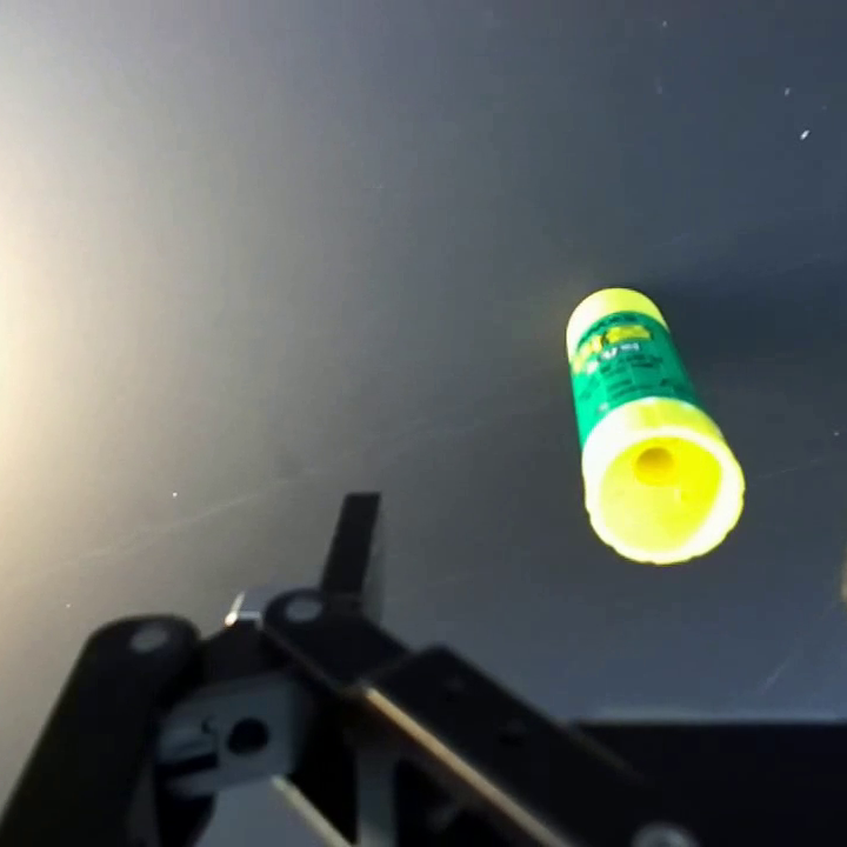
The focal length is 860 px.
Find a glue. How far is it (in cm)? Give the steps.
Location: (661, 474)
Endpoints: (581, 458), (697, 398)
Apparent size = √((697 - 581)² + (458 - 398)²) = 131 px
Real size ≈ 2.7 cm
Depth = focal length × real size / apparent size = 860 × 2.7 / 131 = 17.7 cm
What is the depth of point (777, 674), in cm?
32.3
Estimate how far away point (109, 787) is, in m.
0.08
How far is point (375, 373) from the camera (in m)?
0.29
